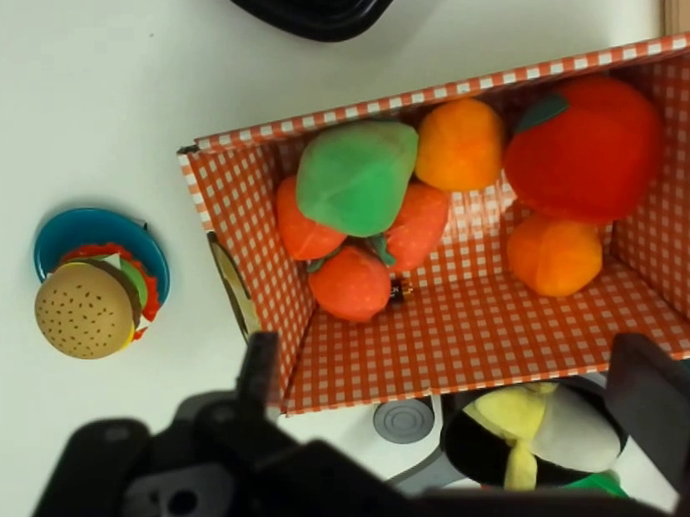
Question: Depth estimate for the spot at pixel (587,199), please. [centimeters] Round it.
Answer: That's 33 centimeters.

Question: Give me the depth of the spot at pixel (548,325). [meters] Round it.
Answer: Maybe 0.39 meters.

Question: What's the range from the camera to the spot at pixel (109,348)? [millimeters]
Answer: It's about 403 millimeters away.

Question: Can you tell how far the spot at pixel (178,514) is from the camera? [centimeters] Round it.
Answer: Roughly 11 centimeters from the viewpoint.

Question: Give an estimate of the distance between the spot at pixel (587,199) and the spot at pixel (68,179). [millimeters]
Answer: Looks like 332 millimeters.

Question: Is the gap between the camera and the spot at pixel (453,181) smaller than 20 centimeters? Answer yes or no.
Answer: No

